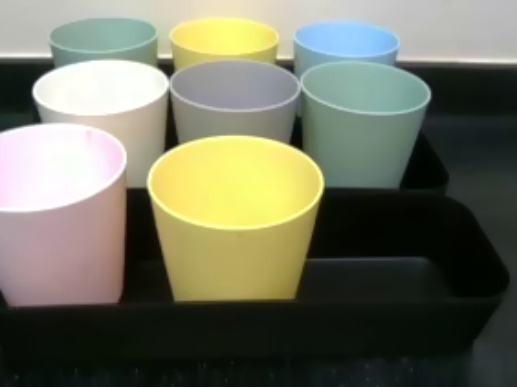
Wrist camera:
Q1. In a photo editor, should I drag the pink cup near (37, 178) left or right to bring it horizontally closer to the yellow cup near (237, 184)?
A1. right

Q2. Is this statement true or false: the pink cup near (37, 178) is not to the right of the yellow cup near (237, 184)?
A2. true

Q3. To fix the centring error on the black tray near (404, 283), should the camera be rotated right or left?
A3. right

